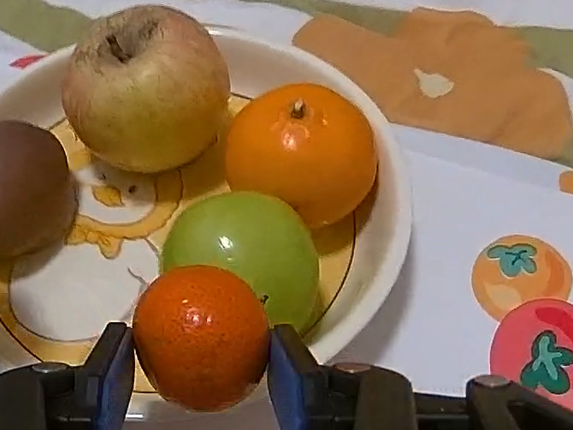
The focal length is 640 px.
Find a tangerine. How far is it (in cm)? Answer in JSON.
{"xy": [202, 335], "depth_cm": 13.1}
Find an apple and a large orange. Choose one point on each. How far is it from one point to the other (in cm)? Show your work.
Apple: pixel (144, 84), depth ≈ 24.6 cm
Large orange: pixel (302, 146), depth ≈ 23.6 cm
Difference across the image ≈ 6.4 cm
Depth difference = 24.6 − 23.6 = 1.0 cm
Distance = √(difference across the image² + depth difference²) = √(6.4² + 1.0²) = 6.5 cm
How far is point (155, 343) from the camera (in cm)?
13.5
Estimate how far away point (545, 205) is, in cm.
27.0
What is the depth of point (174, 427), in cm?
21.9
